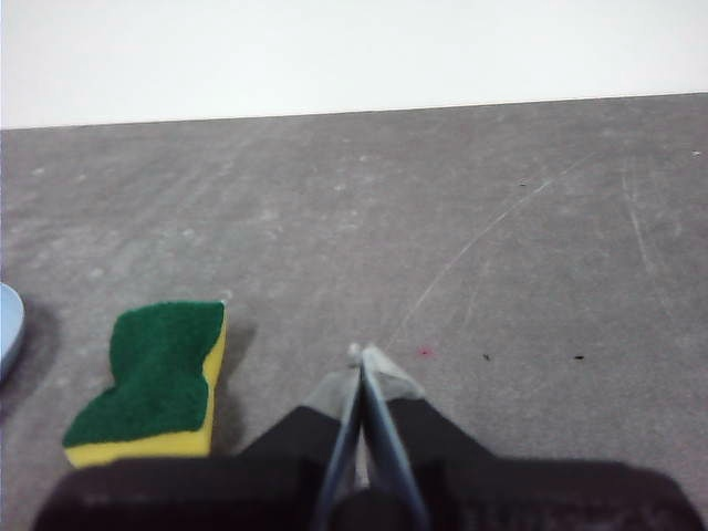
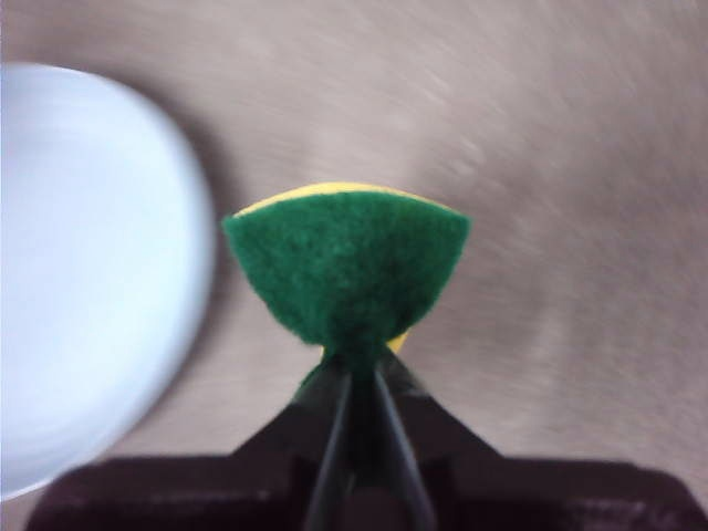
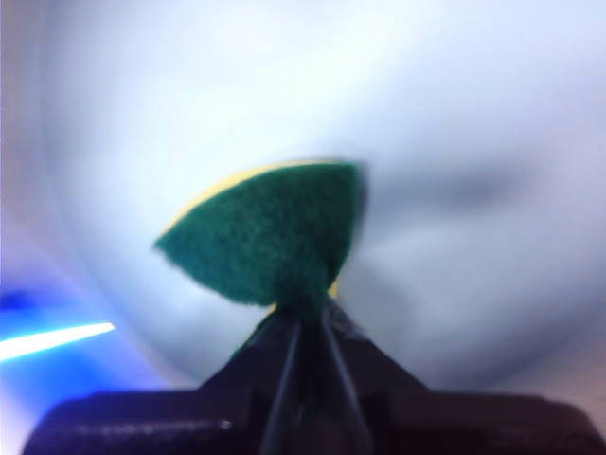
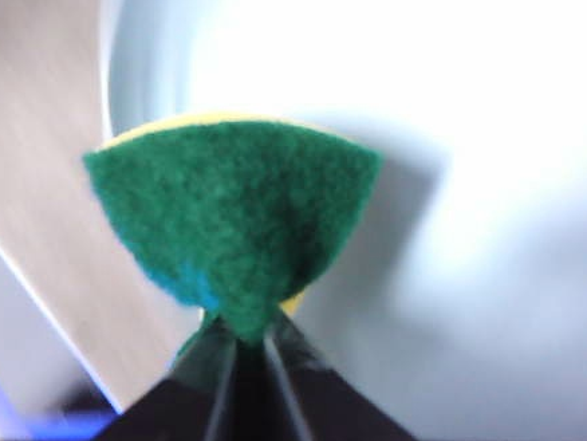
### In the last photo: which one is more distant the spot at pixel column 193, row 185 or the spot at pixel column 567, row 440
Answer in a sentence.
Of the spot at pixel column 193, row 185 and the spot at pixel column 567, row 440, the more remote from the camera is the spot at pixel column 567, row 440.

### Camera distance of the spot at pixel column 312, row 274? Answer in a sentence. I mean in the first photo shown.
The photo places the spot at pixel column 312, row 274 at a depth of 0.393 meters.

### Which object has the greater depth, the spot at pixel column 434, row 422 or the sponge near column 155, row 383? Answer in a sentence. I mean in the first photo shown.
Of the spot at pixel column 434, row 422 and the sponge near column 155, row 383, the more distant from the viewpoint is the sponge near column 155, row 383.

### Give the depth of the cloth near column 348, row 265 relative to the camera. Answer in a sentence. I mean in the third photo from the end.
From the lens, the cloth near column 348, row 265 is about 0.123 meters away.

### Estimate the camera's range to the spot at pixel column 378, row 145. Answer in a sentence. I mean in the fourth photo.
The spot at pixel column 378, row 145 has a depth from the camera of 0.241 meters.

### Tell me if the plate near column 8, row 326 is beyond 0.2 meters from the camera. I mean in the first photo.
Yes.

